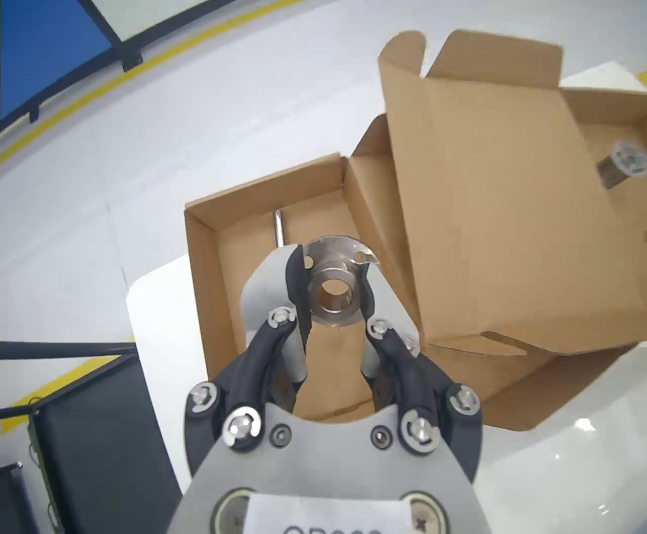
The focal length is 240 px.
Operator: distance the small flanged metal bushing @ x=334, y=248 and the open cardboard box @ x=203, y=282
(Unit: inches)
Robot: roughly 8.6in
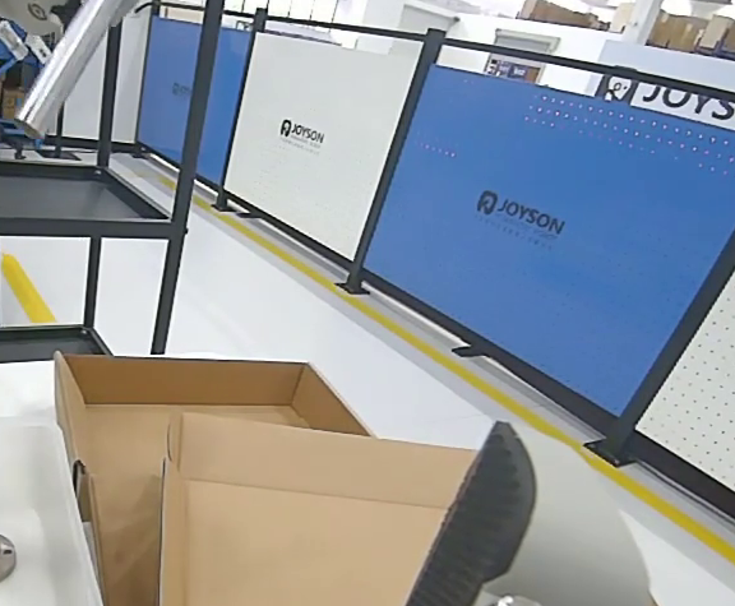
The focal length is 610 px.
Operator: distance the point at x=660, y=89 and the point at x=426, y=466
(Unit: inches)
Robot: roughly 83.5in
